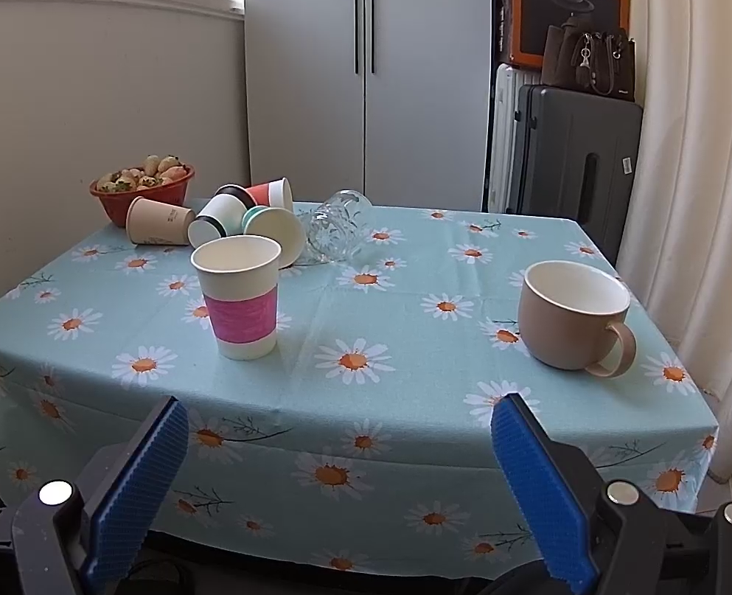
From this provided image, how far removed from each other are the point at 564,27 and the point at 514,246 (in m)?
1.005

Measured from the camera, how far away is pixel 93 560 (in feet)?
0.185

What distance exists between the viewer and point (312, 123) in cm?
178.8

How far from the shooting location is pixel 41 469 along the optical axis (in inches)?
16.16

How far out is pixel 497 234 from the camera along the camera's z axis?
2.171 ft

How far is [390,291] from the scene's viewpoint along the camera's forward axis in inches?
19.66

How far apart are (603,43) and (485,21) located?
1.859ft

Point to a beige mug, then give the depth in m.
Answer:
(573,315), 0.330 m

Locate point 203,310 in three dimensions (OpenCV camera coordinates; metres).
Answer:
(-0.171, 0.015, 0.455)

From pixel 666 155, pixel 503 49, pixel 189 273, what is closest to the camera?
pixel 189 273

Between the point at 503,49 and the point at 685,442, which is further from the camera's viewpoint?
the point at 503,49

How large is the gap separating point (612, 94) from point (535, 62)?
0.306 meters

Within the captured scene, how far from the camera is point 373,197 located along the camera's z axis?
6.275ft

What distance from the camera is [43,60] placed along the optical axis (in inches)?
27.11

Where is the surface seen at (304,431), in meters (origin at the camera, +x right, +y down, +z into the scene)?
(-0.046, 0.102, 0.330)

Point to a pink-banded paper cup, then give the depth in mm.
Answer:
(241, 295), 346 mm

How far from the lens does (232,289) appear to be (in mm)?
341

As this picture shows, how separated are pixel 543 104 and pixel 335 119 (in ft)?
2.938

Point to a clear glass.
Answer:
[337,225]

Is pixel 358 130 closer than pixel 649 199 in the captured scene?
No
